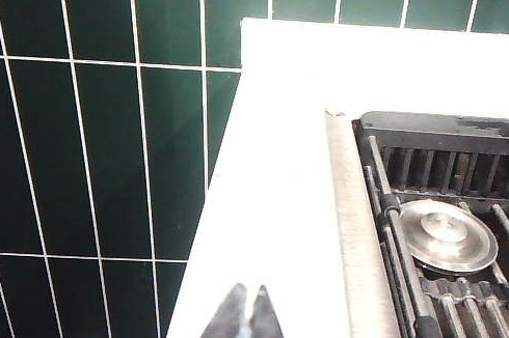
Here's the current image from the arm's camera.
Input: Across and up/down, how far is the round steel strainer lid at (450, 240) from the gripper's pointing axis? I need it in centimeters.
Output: The in-plane displacement from the gripper axis to the round steel strainer lid at (450, 240) amounts to 12.9 cm right and 19.2 cm down.
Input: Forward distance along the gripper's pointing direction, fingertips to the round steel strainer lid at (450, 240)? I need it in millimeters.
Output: About 216 mm.
